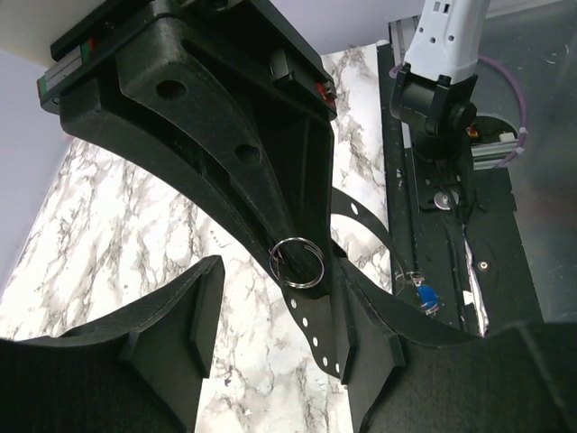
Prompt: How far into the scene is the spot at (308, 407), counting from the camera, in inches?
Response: 16.0 inches

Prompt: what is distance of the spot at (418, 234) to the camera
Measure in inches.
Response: 18.3 inches

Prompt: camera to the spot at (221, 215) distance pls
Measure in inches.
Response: 5.6 inches

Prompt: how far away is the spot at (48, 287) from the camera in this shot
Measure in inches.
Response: 24.8 inches

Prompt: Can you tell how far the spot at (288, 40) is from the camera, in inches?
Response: 5.0 inches

